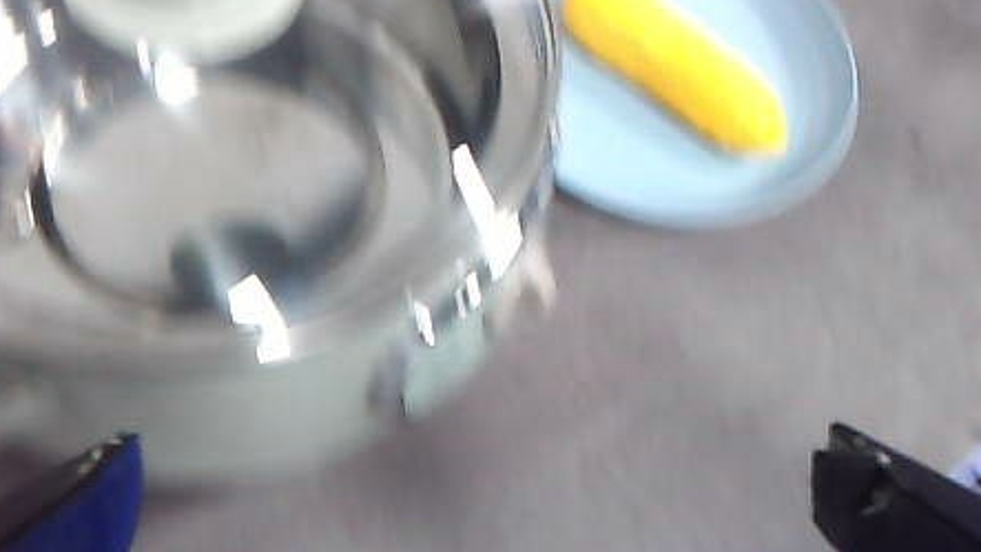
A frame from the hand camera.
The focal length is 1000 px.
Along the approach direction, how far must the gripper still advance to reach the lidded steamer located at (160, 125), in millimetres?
Roughly 304 mm ahead of the tips.
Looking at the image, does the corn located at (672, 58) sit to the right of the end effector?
yep
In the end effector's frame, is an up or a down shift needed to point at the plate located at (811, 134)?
Move the gripper down.
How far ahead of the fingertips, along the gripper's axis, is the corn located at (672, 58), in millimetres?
Roughly 377 mm ahead of the tips.
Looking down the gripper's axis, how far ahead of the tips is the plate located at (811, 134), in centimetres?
Estimated 37.5 cm.
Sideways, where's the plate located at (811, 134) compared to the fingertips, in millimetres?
About 158 mm right.
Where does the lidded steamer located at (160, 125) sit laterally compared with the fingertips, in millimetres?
It comes to 134 mm left.
